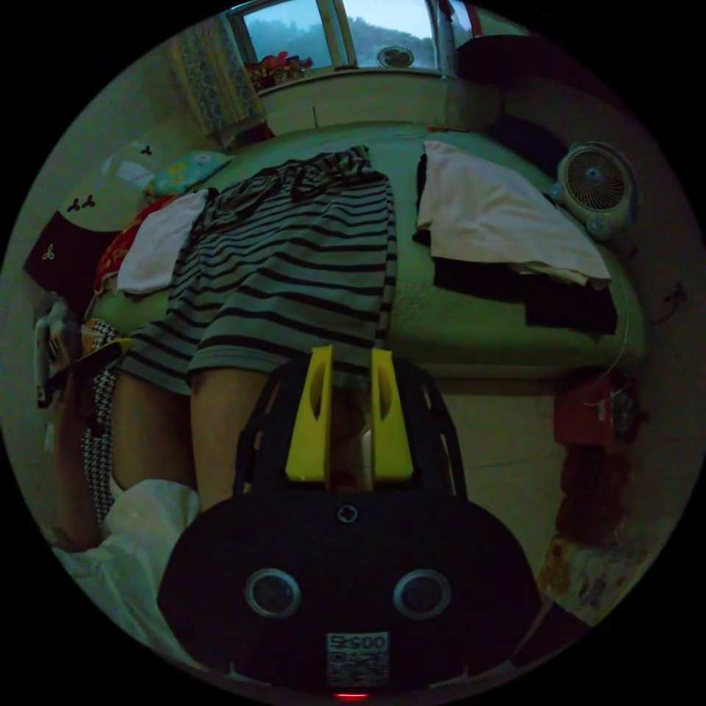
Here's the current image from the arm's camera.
Prompt: Which one's nearer, pixel <414, 223> or pixel <497, 499>?
Response: Pixel <414, 223>

Prompt: Compare the depth of pixel <240, 387> and pixel <455, 193>; which is closer to the camera?
Response: Pixel <240, 387>

Prompt: Tell me how far into the scene pixel <367, 282> sits, measured from the camera. In centimeters, please.
Response: 29.9 centimeters

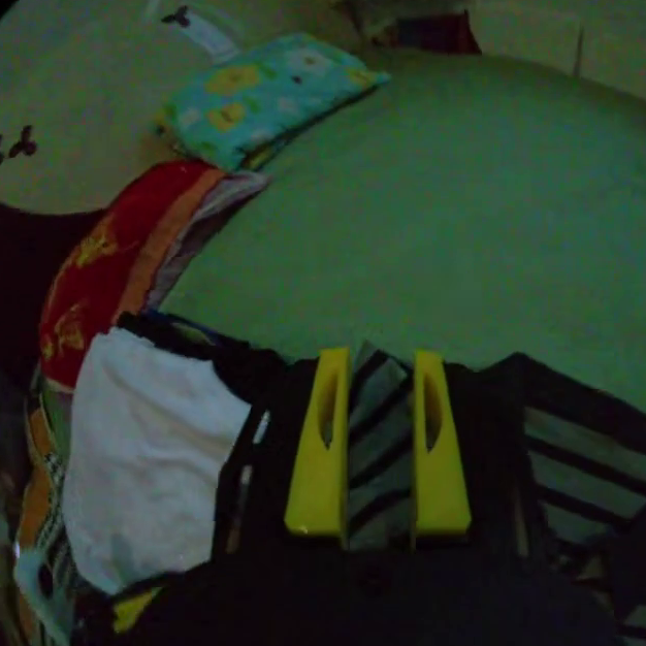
Prompt: Which one's nearer, pixel <290, 247> or pixel <591, 297>?
Response: Pixel <591, 297>

Prompt: Compare the depth of pixel <355, 173> and pixel <247, 144>; which is closer to the camera?
Response: Pixel <355, 173>

Prompt: Tell me how far into the scene pixel <347, 194> sits, measured from the camera. In centimeters, please.
Response: 42.9 centimeters

